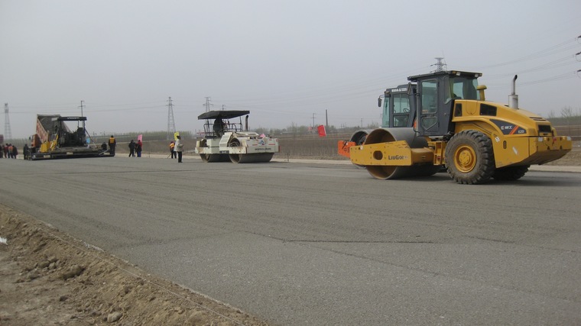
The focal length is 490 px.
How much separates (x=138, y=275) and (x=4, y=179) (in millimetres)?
16108

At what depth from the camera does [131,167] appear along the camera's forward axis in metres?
23.7

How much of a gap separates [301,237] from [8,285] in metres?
3.76

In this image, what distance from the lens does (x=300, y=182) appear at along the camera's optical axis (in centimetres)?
1460

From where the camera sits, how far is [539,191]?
35.8ft

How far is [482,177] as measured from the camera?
12.1m

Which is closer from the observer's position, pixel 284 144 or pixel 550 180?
pixel 550 180

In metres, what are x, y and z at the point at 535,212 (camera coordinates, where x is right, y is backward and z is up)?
(4.22, -8.37, -0.86)

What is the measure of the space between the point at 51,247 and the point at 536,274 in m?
6.33

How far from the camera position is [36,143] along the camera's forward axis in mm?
40094

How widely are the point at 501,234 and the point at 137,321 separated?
506cm

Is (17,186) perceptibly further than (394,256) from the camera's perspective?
Yes

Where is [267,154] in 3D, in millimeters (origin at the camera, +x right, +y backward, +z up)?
(-1286, -26812, 464)

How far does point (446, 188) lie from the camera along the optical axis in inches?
471

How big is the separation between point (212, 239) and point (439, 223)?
3.57m

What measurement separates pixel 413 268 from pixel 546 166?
15.4 metres

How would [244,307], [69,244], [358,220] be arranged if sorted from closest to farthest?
[244,307]
[69,244]
[358,220]

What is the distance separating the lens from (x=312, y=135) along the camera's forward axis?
6894cm

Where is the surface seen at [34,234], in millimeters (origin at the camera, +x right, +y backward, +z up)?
(-4168, -7898, -1168)

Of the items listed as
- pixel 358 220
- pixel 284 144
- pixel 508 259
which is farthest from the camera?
pixel 284 144

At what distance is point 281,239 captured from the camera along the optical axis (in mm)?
7051

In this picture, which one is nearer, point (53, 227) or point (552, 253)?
point (552, 253)

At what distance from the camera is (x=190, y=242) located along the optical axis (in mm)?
7016
